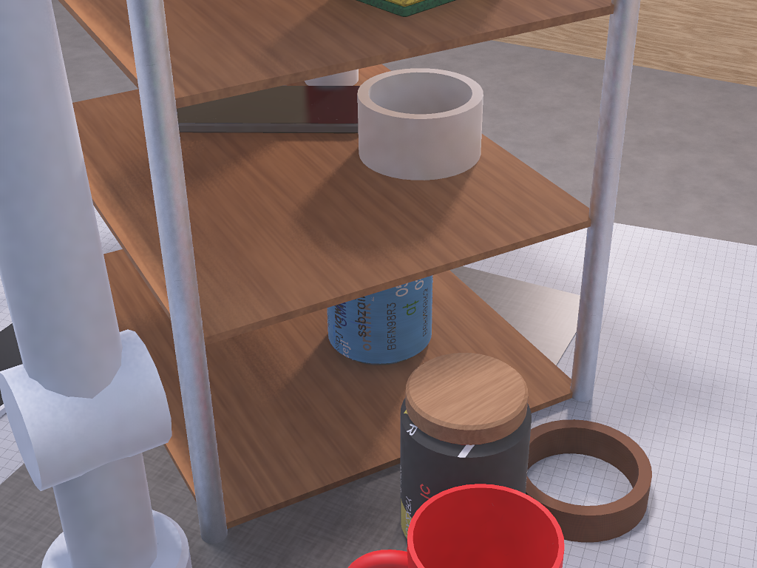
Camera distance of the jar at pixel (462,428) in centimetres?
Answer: ~63.2 cm
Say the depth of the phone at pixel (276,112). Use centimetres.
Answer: ~88.0 cm
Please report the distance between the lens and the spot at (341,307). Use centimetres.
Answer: ~83.6 cm
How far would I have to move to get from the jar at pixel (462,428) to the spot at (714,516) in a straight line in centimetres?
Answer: ~21.1 cm
